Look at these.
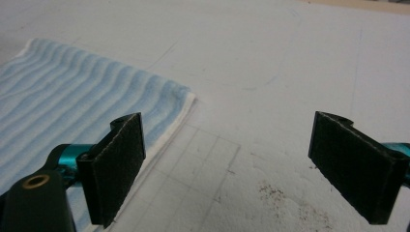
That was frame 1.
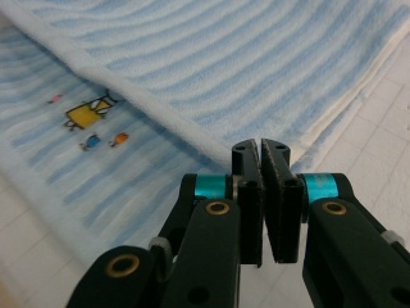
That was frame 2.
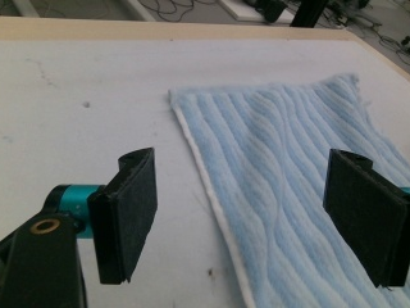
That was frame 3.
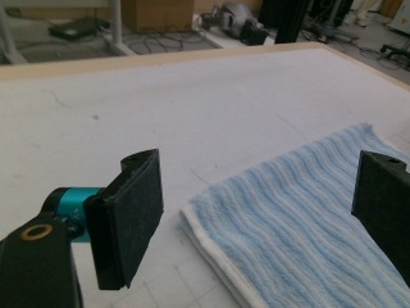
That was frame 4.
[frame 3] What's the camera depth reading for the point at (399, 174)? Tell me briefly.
Maybe 28.5cm.
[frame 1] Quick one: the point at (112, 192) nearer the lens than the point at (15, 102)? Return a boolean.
True
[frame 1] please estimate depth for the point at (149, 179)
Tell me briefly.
Roughly 16.3cm from the viewpoint.
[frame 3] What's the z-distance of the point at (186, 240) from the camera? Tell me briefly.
16.8cm.
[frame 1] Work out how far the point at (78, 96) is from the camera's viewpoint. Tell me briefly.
It's about 22.5cm away.
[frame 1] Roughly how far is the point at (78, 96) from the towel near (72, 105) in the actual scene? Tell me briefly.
I get 1.4cm.
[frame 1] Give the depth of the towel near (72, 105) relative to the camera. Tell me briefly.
Looks like 21.6cm.
